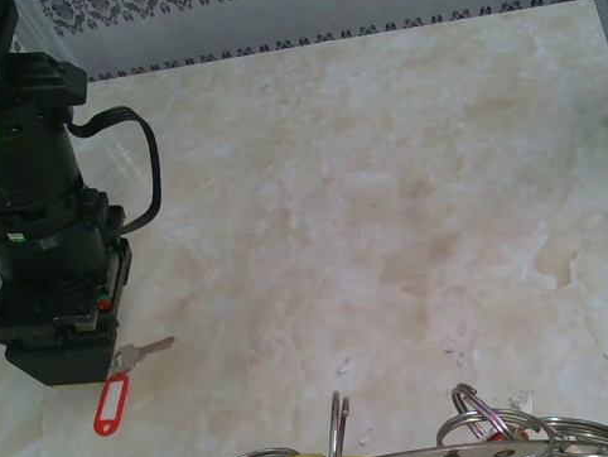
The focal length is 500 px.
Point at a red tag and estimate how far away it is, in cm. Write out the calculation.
Location: (115, 388)
Edge pixels: (103, 436), (119, 373)
Apparent size = √((119 − 103)² + (436 − 373)²) = 65 px
Real size ≈ 4.8 cm
Depth = focal length × real size ÷ apparent size = 500 × 4.8 ÷ 65 = 36.9 cm
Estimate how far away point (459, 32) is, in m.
0.536
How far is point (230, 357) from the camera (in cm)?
36.5
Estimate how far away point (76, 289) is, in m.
0.272
